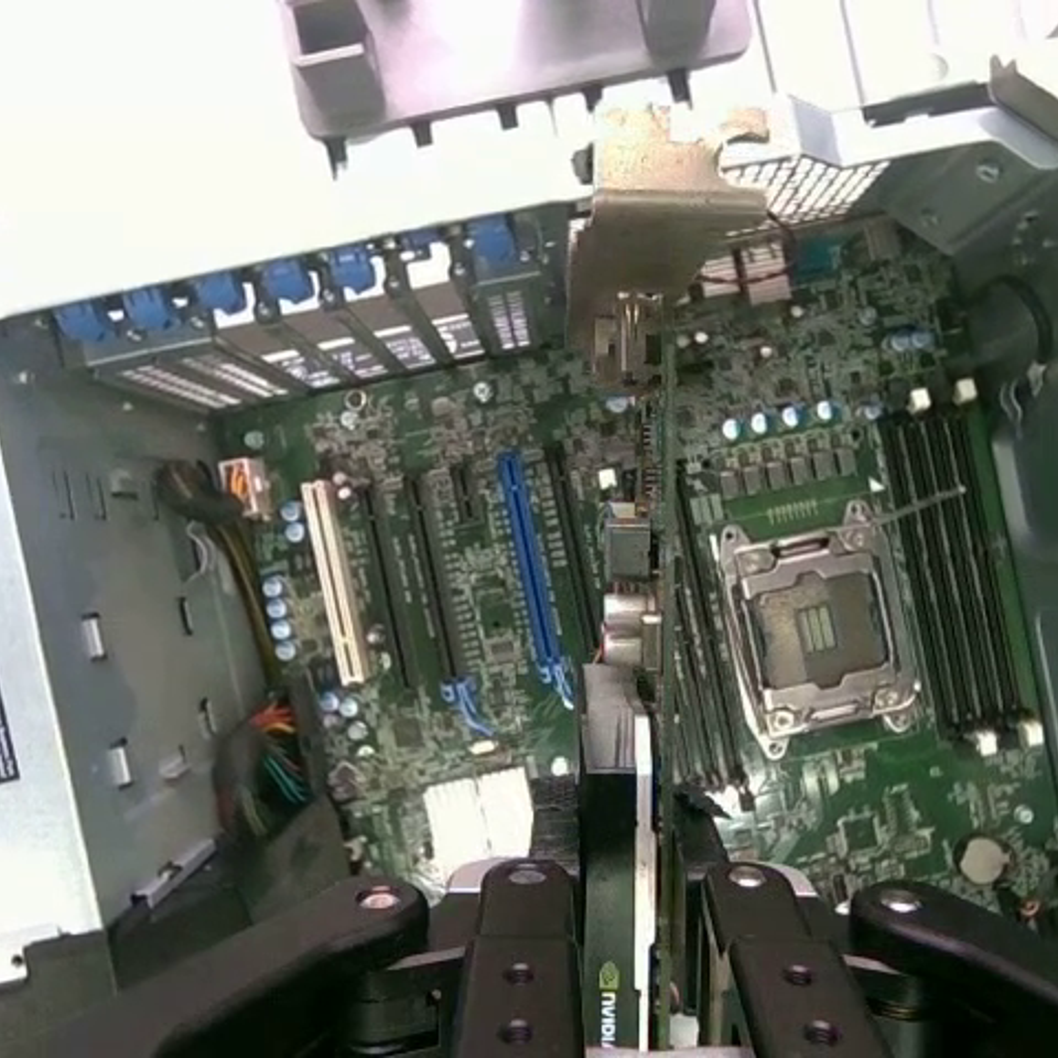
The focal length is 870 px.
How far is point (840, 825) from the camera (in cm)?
37.5
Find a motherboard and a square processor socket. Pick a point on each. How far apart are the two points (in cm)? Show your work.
Motherboard: pixel (452, 530), depth ≈ 37.3 cm
Square processor socket: pixel (825, 660), depth ≈ 37.3 cm
Gap across the image ≈ 17.0 cm
Depth gap = 37.3 - 37.3 = 0.0 cm
Total distance = √(gap across the image² + depth gap²) = √(17.0² + 0.0²) = 17.0 cm
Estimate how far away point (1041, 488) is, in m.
0.349
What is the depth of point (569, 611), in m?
0.372
